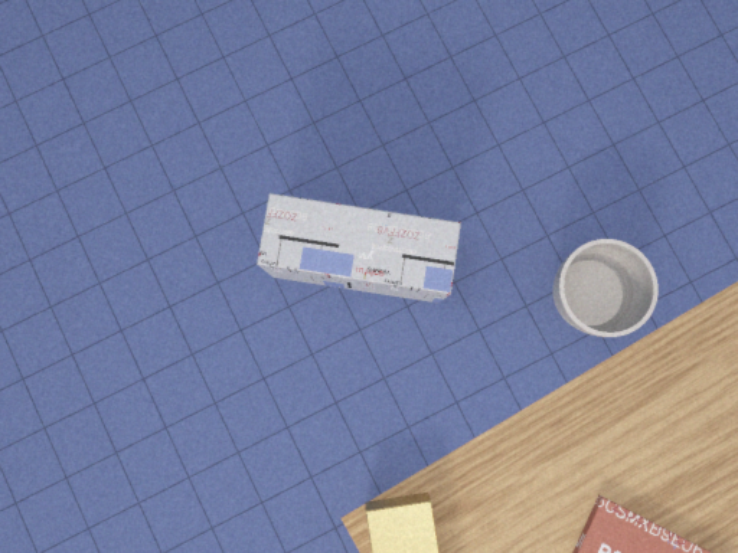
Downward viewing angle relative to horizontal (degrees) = 83
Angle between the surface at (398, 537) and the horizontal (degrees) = 0
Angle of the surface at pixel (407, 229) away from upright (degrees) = 90
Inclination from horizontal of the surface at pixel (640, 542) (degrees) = 0
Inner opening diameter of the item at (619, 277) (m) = 0.055
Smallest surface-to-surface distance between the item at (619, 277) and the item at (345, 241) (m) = 0.068
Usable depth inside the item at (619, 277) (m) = 0.036
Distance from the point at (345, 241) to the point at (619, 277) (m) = 0.192
